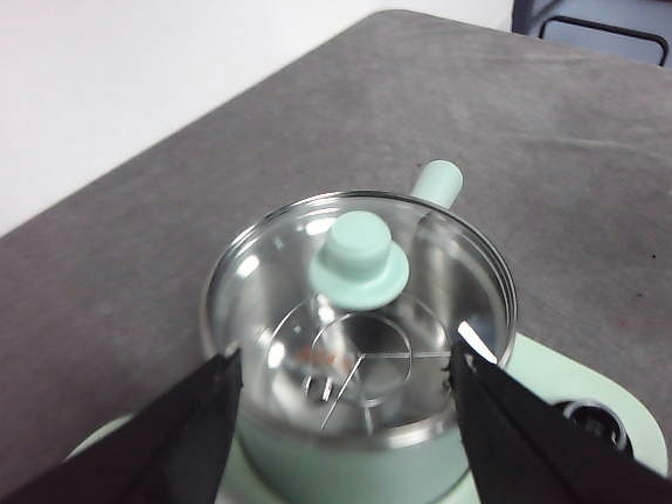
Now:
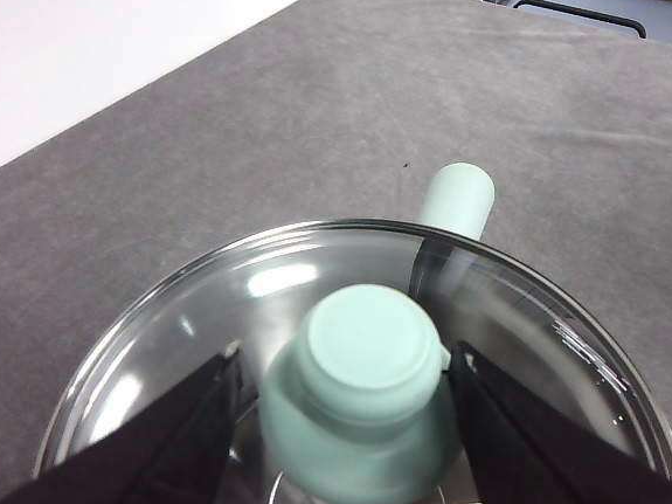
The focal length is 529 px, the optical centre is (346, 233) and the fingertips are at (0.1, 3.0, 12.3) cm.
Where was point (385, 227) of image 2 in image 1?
[382, 195]
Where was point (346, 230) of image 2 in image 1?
[360, 202]
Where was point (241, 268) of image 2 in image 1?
[303, 217]
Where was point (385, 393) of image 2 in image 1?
[364, 251]
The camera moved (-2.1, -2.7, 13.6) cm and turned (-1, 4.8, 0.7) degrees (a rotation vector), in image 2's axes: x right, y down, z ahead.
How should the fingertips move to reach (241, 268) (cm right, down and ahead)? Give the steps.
Match in image 1: (303, 217)
Lens distortion: small
Without the rotation = (303, 217) rotated by (1, -4.8, -0.7) degrees = (258, 208)
Disparity in y = 208 − 268 = -60 px
Pixels from centre = 208 − 233 = -25 px
Depth = (focal length × move down − pixels from centre × move ahead) / disparity = (529 × (-2.7) − (-25) × 13.6) / (-60) = (-1428.3 − (-340)) / (-60) = -1088.3 / (-60) = 18.1 cm
Right of the camera = (x − centre x) × depth / focal length = (241 − 346) × 18.1 / 529 = -3.6 cm
Down from the camera = (y − centre y) × depth / focal length = (268 − 233) × 18.1 / 529 = 1.2 cm
Offset = (right, down, depth) − fingertips = (-3.6, 1.2, 18.1) − (0.1, 3.0, 12.3) = (-3.7, -1.8, 5.8) cm
Would the fingertips close on that exact spot? no
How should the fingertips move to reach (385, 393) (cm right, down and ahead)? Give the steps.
Match in image 1: (364, 251)
Lens distortion: small
Without the rotation = (364, 251) rotated by (1, -4.8, -0.7) degrees = (320, 242)
Disparity in y = 242 − 393 = -151 px
Pixels from centre = 242 − 233 = 9 px
Depth = (focal length × move down − pixels from centre × move ahead) / disparity = (529 × (-2.7) − 9 × 13.6) / (-151) = (-1428.3 − 122.4) / (-151) = -1550.7 / (-151) = 10.3 cm
Right of the camera = (x − centre x) × depth / focal length = (385 − 346) × 10.3 / 529 = 0.8 cm
Down from the camera = (y − centre y) × depth / focal length = (393 − 233) × 10.3 / 529 = 3.1 cm
Offset = (right, down, depth) − fingertips = (0.8, 3.1, 10.3) − (0.1, 3.0, 12.3) = (0.7, 0.1, -2.0) cm
Would the fingertips close on that exact spot? yes
